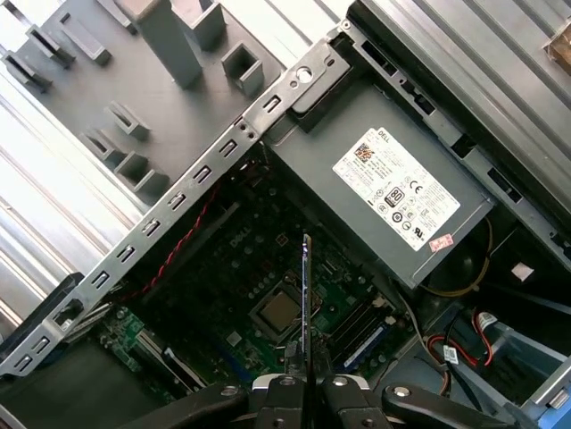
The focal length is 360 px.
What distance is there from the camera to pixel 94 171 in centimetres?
37.9

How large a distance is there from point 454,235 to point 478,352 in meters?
0.220

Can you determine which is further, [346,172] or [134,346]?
[134,346]

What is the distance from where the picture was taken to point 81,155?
37.9cm

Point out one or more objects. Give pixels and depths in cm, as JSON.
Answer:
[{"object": "power supply", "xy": [401, 191], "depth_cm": 22.9}, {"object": "CPU socket", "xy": [278, 308], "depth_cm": 36.5}]

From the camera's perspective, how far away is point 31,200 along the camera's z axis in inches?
14.91

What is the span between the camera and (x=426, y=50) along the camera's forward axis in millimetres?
384

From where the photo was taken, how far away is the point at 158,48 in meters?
0.289

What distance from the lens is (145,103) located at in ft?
1.230

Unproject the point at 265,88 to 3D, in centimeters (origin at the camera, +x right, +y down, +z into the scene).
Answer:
(-2.0, -14.1, 37.9)

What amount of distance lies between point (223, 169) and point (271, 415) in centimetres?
15.1

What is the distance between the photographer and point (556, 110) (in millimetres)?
387

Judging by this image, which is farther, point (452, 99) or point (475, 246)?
point (475, 246)

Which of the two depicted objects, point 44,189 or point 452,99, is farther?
point 44,189

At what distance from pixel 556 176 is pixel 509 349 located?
19.8 cm

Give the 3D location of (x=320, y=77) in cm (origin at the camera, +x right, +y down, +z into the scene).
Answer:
(2.2, -8.6, 21.5)

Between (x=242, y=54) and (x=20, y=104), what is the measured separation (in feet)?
0.811

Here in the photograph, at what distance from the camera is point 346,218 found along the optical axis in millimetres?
229
